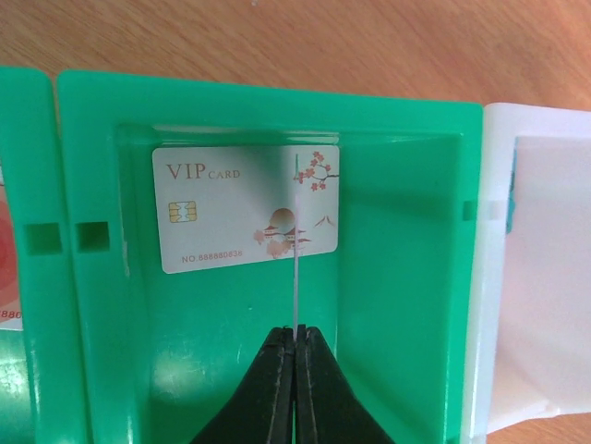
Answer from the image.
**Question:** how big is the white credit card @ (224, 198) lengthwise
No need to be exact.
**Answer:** 9 cm

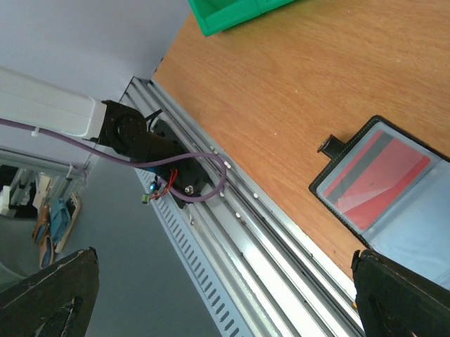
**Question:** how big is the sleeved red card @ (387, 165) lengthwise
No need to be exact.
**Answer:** 9 cm

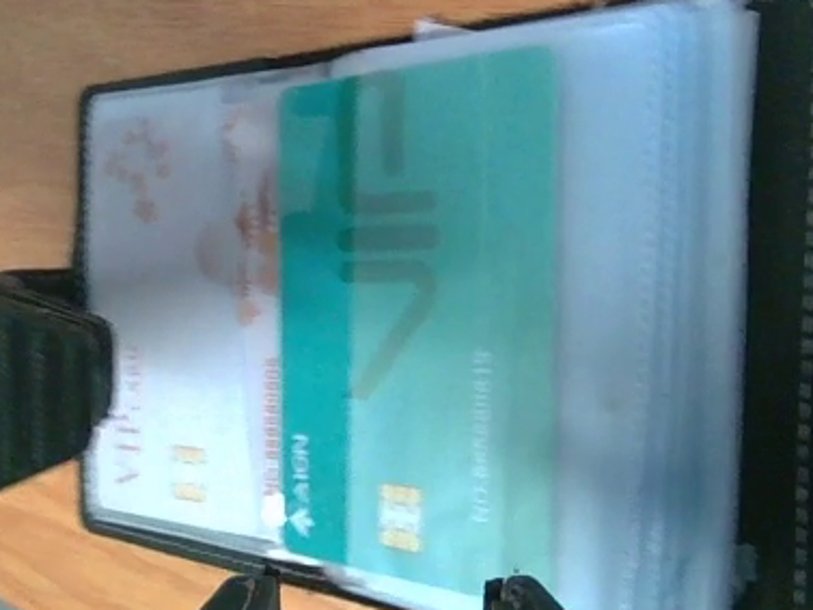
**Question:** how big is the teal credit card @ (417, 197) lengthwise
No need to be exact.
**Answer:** 9 cm

